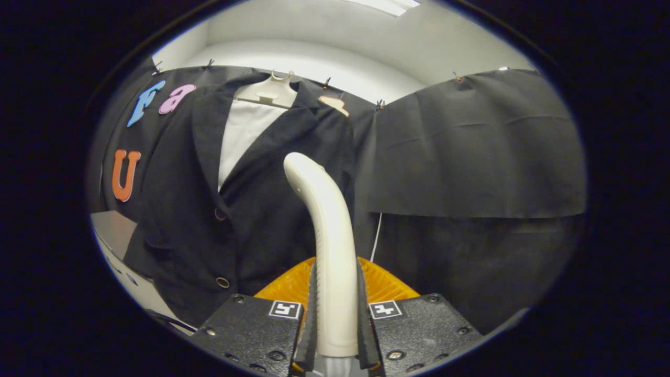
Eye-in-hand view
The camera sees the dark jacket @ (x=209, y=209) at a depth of 17.7cm.
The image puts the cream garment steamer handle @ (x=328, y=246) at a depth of 11.0cm.
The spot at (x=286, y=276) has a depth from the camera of 9.8cm.
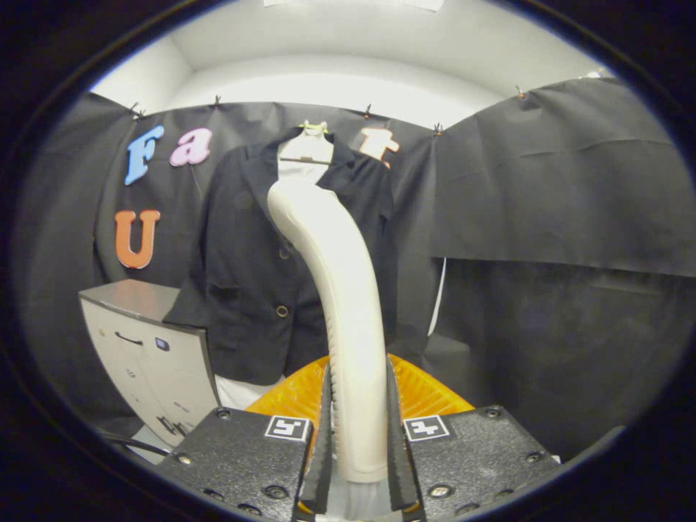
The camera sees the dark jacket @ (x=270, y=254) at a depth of 43.2cm.
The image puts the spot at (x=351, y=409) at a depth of 8.5cm.
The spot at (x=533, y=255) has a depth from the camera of 48.5cm.
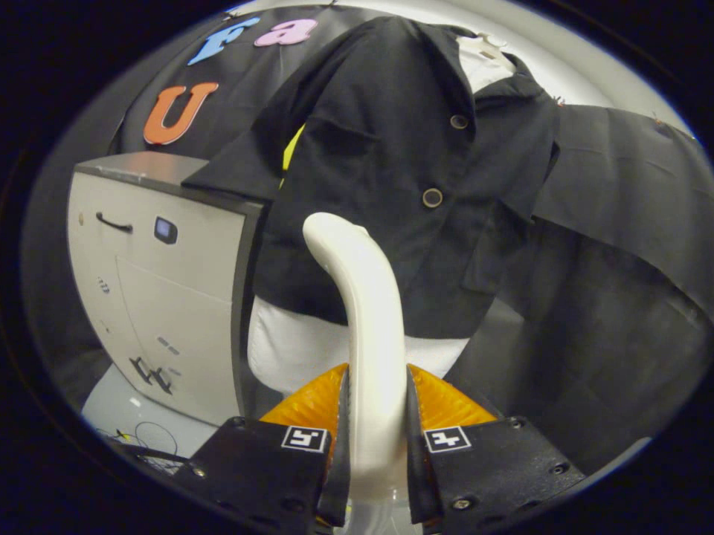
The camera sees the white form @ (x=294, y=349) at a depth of 28.3cm.
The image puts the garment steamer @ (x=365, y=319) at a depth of 12.2cm.
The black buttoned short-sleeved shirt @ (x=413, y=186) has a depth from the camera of 24.8cm.
